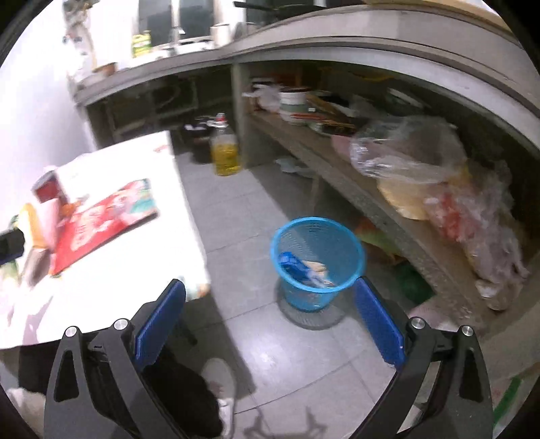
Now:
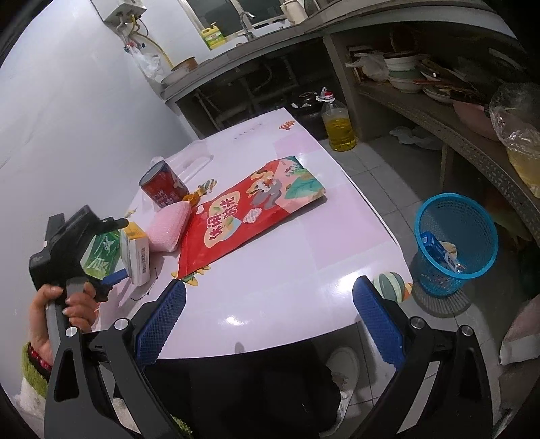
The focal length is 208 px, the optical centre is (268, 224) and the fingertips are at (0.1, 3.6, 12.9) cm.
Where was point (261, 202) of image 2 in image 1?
[113, 215]
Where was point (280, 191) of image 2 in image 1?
[126, 207]
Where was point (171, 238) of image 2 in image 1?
[49, 240]
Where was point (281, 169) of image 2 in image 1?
[134, 188]
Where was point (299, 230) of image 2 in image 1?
[132, 240]
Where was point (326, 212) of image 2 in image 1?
[154, 227]
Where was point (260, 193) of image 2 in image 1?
[115, 207]
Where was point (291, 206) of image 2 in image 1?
[129, 219]
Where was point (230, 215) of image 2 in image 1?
[92, 225]
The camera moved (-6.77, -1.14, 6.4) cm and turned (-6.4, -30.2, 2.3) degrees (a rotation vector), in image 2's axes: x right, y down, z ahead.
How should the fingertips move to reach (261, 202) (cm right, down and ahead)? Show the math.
In image 1: (113, 215)
Lens distortion: too large to triangulate
Depth ≈ 25.5 cm
Right of the camera = (x - centre x) * depth / focal length = (261 - 268) * 25.5 / 208 = -0.9 cm
Down from the camera = (y - centre y) * depth / focal length = (202 - 224) * 25.5 / 208 = -2.7 cm
From the fingertips = (right, down, depth) - fingertips = (-0.9, -2.7, 25.5) - (0.1, 3.6, 12.9) = (-1.0, -6.3, 12.6) cm
Is that point where the fingertips would close? no
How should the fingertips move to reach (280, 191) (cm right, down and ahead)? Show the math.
In image 1: (126, 207)
Lens distortion: too large to triangulate
Depth ≈ 24.5 cm
Right of the camera = (x - centre x) * depth / focal length = (280 - 268) * 24.5 / 208 = 1.4 cm
Down from the camera = (y - centre y) * depth / focal length = (191 - 224) * 24.5 / 208 = -3.9 cm
From the fingertips = (right, down, depth) - fingertips = (1.4, -3.9, 24.5) - (0.1, 3.6, 12.9) = (1.3, -7.5, 11.6) cm
Is that point where the fingertips would close? no
